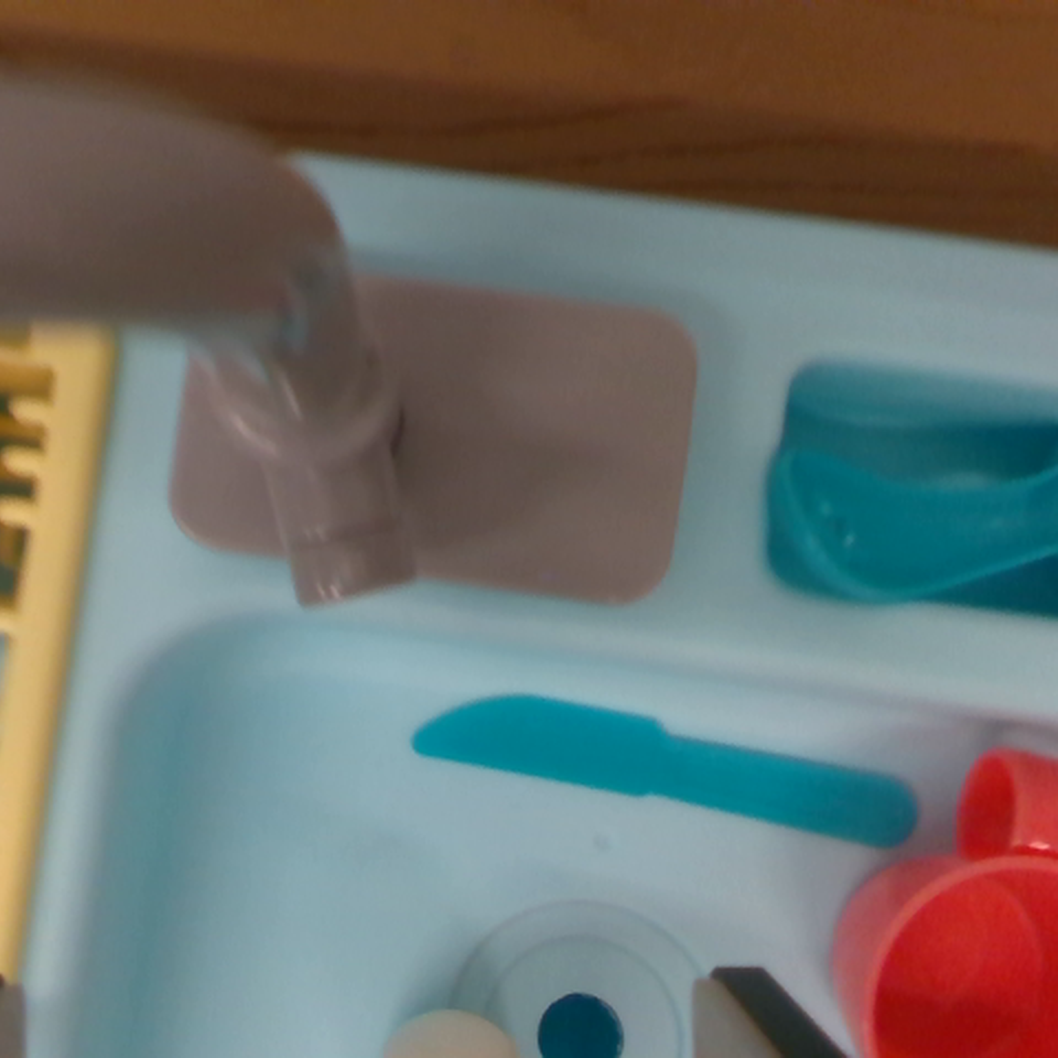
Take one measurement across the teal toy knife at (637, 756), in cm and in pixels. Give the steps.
Real size ≈ 10.3 cm
Opposite edges: (435, 716), (915, 812)
Apparent size = √((915 - 435)² + (812 - 716)²) = 490 px
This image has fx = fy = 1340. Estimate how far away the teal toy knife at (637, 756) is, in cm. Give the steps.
Distance = focal length × real size / apparent size = 1340 × 10.3 / 490 = 28.2 cm
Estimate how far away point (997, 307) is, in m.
0.234
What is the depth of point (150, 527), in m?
0.232
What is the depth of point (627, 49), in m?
0.341
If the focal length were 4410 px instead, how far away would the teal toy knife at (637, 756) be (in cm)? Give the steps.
Distance = focal length × real size / apparent size = 4410 × 10.3 / 490 = 92.7 cm
